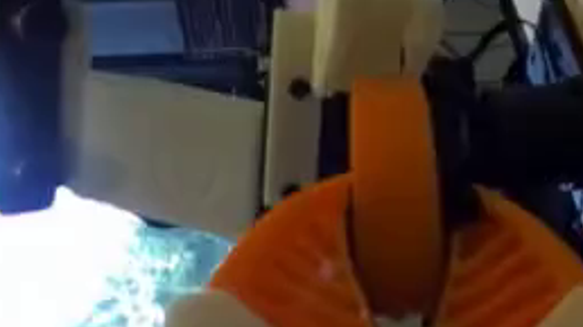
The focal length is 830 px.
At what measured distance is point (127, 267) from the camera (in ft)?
12.303

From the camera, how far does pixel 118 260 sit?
375.7cm

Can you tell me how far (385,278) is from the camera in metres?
0.173

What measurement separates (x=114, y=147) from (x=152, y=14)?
398.0 cm

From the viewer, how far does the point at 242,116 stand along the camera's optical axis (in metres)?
0.343

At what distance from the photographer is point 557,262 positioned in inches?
6.32

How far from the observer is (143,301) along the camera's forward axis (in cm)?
367.3

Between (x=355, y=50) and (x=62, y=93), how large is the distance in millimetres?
137

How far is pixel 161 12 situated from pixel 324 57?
4.032m

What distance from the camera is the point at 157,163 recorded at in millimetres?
355

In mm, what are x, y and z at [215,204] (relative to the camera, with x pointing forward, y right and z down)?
(344, -30, 17)

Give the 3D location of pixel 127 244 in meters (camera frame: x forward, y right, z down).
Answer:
(3.803, -0.721, 0.365)

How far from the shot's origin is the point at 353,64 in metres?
0.313

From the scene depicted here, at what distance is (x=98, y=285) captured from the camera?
3688 millimetres

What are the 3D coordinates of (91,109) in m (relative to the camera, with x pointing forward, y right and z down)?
(0.367, -0.084, -0.023)
